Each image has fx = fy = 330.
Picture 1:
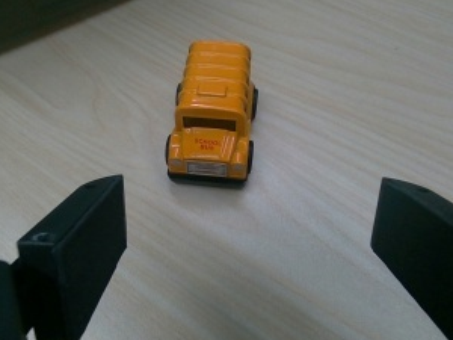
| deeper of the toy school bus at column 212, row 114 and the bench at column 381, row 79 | The bench. |
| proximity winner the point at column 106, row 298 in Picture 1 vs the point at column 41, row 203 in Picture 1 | The point at column 106, row 298 in Picture 1. |
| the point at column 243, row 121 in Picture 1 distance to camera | 0.141 metres. |
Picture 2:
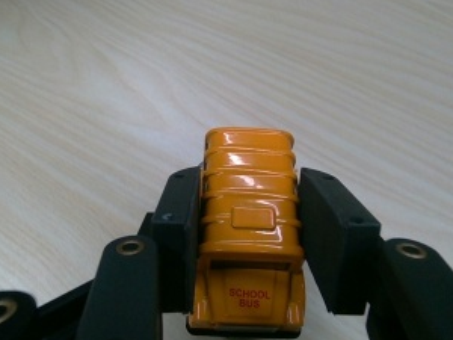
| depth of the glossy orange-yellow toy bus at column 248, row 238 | 0.084 metres. |
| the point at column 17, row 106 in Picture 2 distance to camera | 0.165 metres. |
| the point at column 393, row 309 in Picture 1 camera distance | 0.133 metres. |
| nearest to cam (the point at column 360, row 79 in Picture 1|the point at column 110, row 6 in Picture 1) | The point at column 360, row 79 in Picture 1. |
